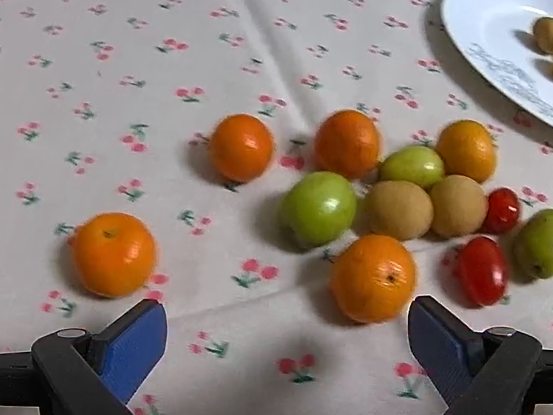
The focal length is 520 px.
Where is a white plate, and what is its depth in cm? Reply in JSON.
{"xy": [492, 14], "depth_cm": 36.7}
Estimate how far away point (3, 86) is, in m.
0.25
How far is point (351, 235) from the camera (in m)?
0.22
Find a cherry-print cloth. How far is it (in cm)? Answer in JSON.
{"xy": [68, 83], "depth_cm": 26.1}
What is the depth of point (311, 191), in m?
0.21
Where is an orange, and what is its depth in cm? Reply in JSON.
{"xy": [372, 280], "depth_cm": 18.2}
